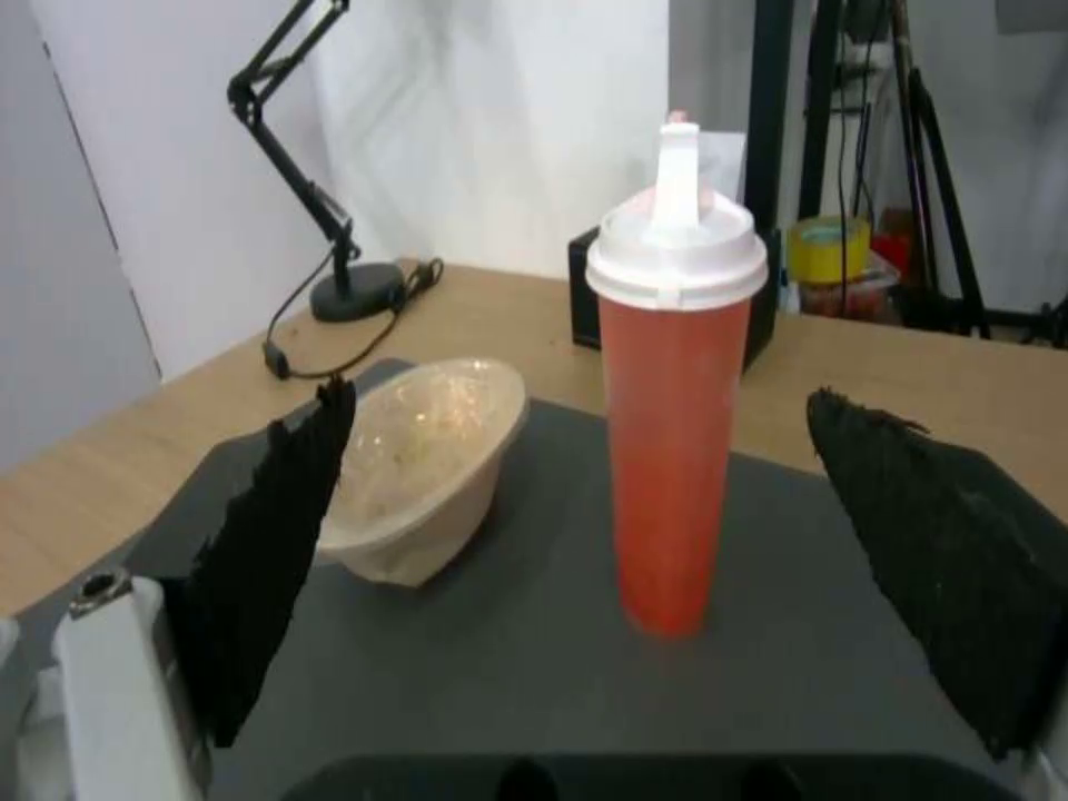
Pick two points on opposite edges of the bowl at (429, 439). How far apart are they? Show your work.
Physical size ≈ 18.0 cm
Edges: (371, 579), (463, 359)
Size in pixels = √((463 - 371)² + (579 - 359)²) = 238 px
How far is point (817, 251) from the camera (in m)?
0.869
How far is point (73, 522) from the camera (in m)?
0.476
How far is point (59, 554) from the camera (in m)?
0.443
